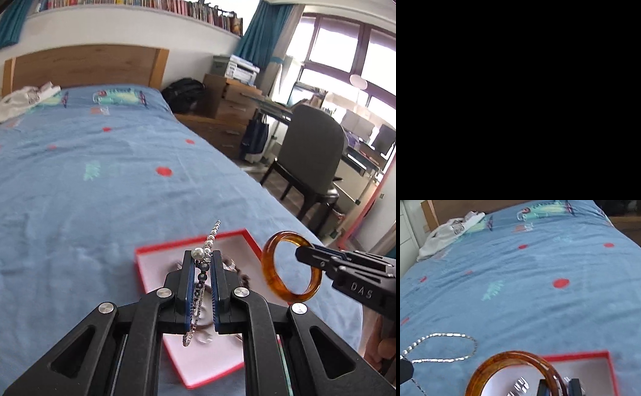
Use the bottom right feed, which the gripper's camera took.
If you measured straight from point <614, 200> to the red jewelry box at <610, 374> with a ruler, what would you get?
148.4 cm.

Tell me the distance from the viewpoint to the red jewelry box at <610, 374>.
23.2 cm.

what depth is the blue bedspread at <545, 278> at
54.8 cm.

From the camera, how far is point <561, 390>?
10.6 cm.

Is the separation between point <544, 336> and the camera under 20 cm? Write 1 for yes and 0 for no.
0

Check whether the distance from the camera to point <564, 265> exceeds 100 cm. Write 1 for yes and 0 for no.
0

